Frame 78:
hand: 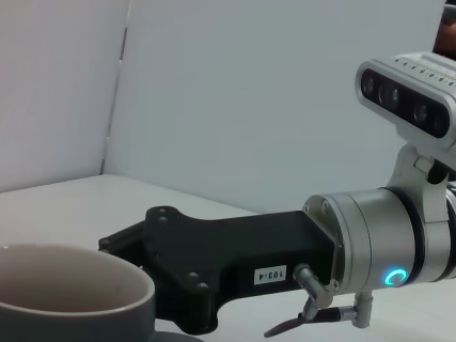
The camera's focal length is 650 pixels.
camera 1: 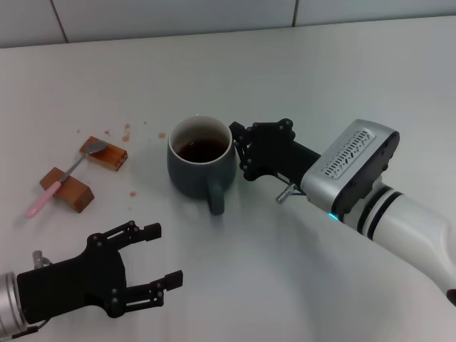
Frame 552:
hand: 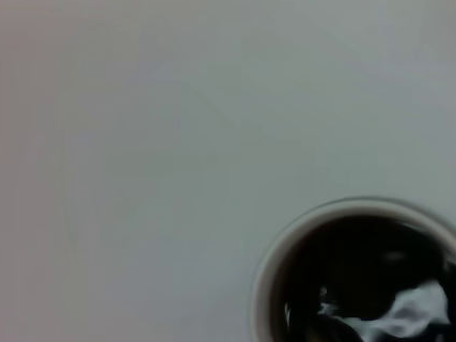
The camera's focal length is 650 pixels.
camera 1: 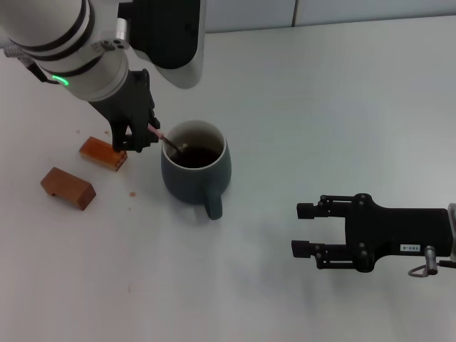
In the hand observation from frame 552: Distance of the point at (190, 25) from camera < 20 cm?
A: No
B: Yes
A: No
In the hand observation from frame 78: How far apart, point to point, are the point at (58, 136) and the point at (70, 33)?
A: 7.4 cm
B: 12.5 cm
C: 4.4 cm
B: 12.5 cm
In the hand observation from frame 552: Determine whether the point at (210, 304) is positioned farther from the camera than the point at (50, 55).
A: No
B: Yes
A: No
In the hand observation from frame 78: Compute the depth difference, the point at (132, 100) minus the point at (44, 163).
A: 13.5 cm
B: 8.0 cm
A: 13.5 cm
